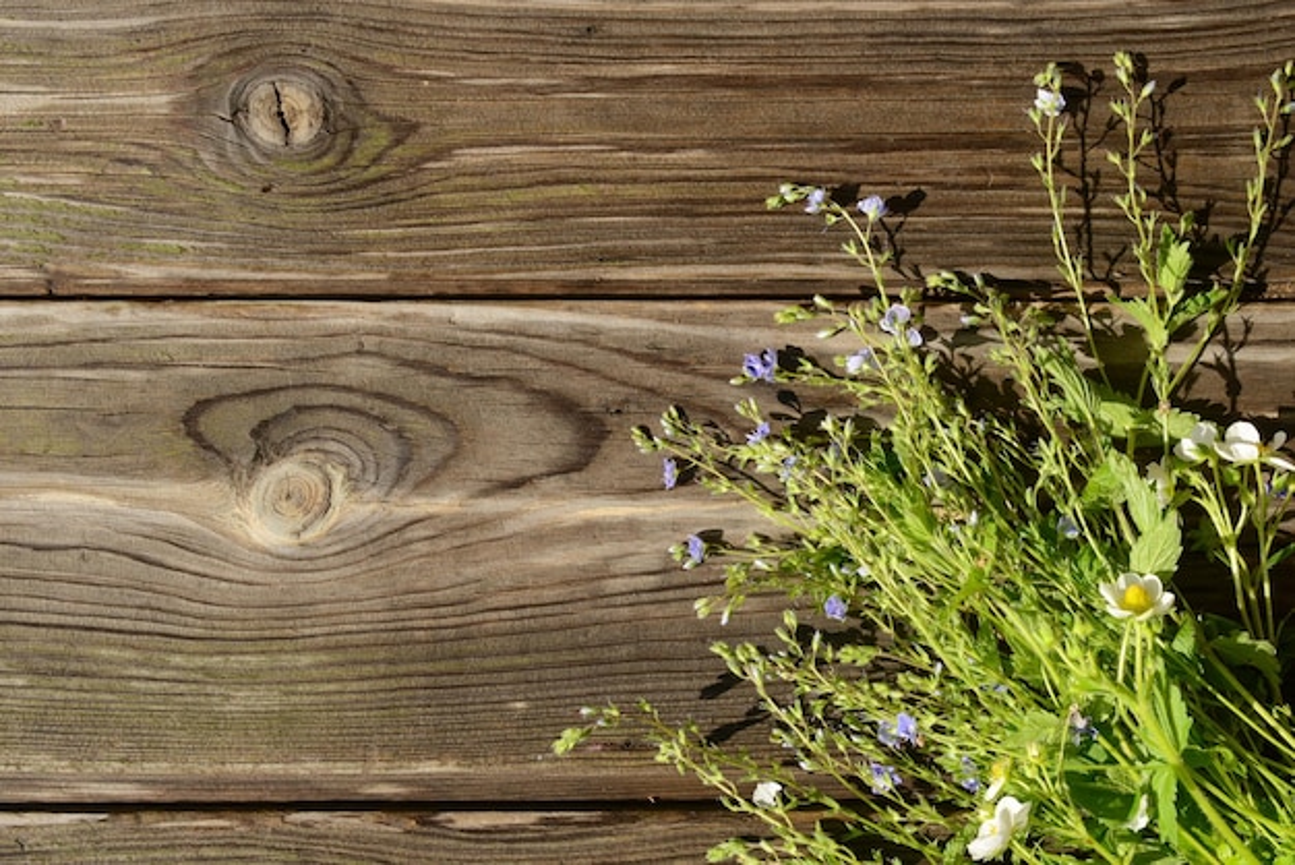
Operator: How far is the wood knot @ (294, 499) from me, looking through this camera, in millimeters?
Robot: roughly 541mm
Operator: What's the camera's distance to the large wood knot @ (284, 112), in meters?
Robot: roughly 0.541m
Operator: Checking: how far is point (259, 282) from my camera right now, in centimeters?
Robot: roughly 54.3cm
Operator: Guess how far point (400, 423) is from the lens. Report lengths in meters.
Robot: roughly 0.541m
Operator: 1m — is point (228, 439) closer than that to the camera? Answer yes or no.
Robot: yes
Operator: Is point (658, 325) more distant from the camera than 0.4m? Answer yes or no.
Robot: yes
